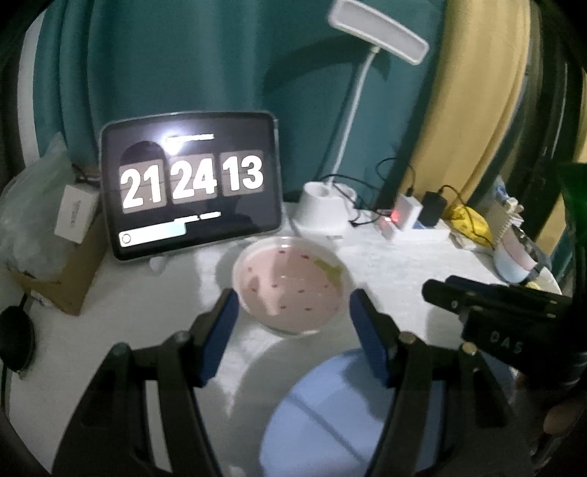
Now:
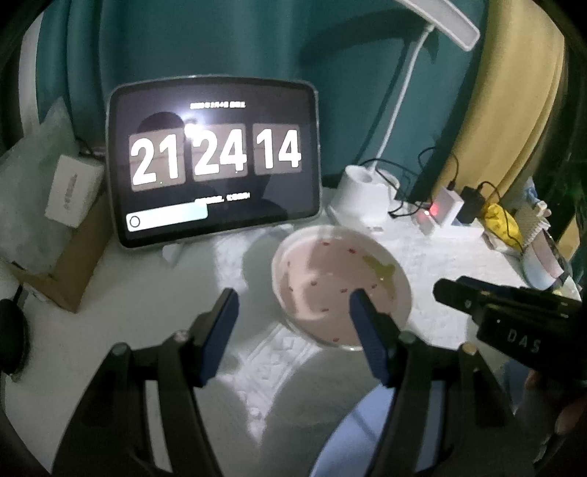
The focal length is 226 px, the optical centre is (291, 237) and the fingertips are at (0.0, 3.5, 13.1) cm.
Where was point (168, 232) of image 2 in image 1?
[154, 246]
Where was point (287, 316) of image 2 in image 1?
[250, 313]
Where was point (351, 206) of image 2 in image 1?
[311, 218]
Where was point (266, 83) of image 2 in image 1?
[231, 115]
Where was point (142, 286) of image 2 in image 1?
[134, 292]
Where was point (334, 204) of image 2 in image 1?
[296, 217]
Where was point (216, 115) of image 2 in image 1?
[189, 147]
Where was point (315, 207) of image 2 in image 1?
[277, 221]
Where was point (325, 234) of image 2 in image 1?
[282, 243]
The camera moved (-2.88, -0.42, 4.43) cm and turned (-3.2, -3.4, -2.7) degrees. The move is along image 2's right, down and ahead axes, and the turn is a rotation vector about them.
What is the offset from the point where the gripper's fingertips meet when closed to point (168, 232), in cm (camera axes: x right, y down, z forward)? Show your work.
Match in image 1: (154, 246)
Lens distortion: too large to triangulate
Depth by eye ≈ 21.1 cm
Right of the camera ≈ -12.8 cm
Down from the camera ≈ -0.5 cm
From the fingertips = (right, down, depth) − fingertips = (-12.8, -0.5, 21.1) − (0.0, 3.5, 13.1) = (-12.8, -4.0, 8.0) cm
Is that point where the fingertips would close? no
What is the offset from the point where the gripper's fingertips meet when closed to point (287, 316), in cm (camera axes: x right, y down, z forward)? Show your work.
Match in image 1: (250, 313)
Lens distortion: too large to triangulate
Depth by eye ≈ 14.2 cm
Right of the camera ≈ -0.3 cm
Down from the camera ≈ 5.2 cm
From the fingertips = (right, down, depth) − fingertips = (-0.3, 5.2, 14.2) − (0.0, 3.5, 13.1) = (-0.3, 1.7, 1.1) cm
Is that point where the fingertips would close? no
